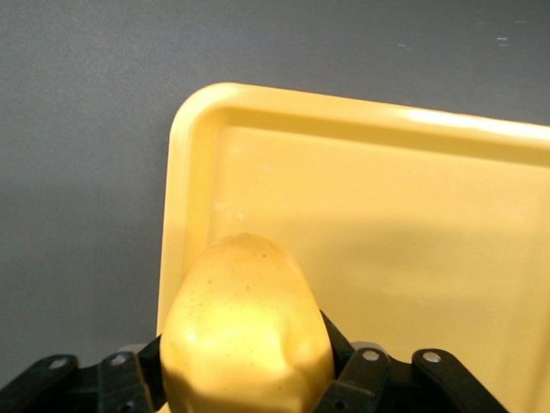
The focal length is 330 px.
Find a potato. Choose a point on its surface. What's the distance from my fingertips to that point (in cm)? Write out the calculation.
Where the fingertips would meet: at (256, 336), depth ~ 16.4 cm
Potato: at (244, 331), depth ~ 10.6 cm
Ahead = object depth - fingertip depth = 10.6 - 16.4 = -5.8 cm
Right of the fingertips ~ 0.0 cm
Down from the fingertips ~ -2.3 cm
Total distance = sqrt(ahead**2 + right**2 + down**2) = sqrt((-5.8)**2 + 0.0**2 + (-2.3)**2) = 6.2 cm
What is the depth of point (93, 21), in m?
0.225
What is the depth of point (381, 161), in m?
0.244
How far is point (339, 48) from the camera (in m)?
0.232
